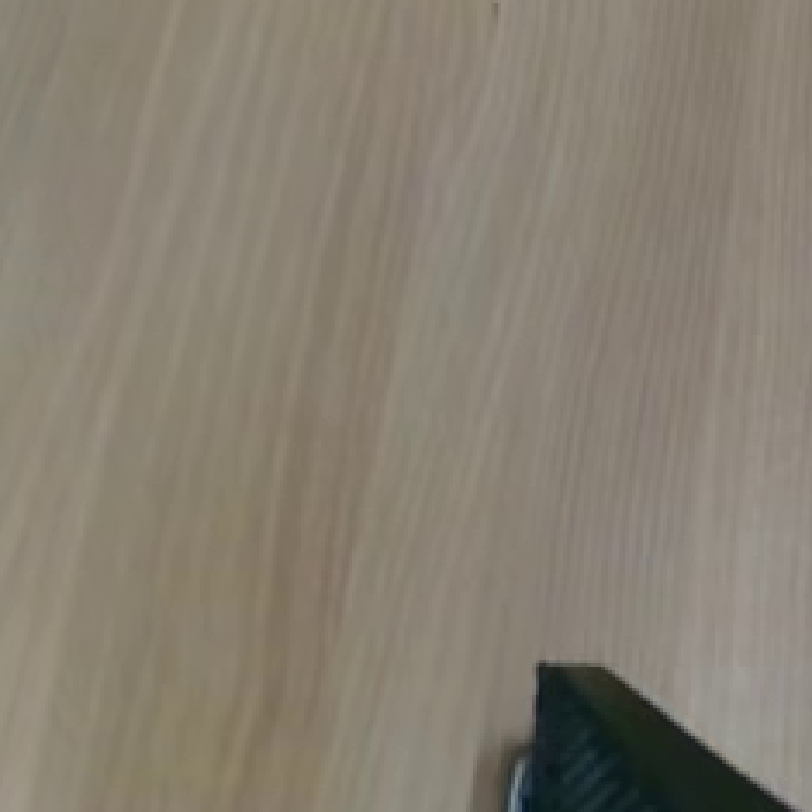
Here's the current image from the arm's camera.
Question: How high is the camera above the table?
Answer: 13.1 inches.

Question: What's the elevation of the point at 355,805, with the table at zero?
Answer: 0.0 inches.

